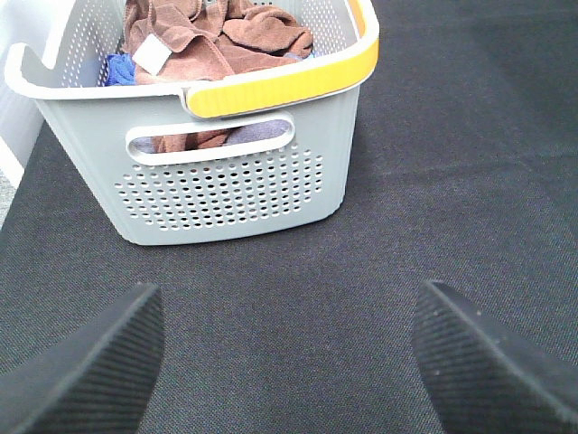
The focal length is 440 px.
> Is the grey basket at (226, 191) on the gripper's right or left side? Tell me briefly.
That's left.
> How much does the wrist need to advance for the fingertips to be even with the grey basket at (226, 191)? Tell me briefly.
Around 25.3 centimeters to go.
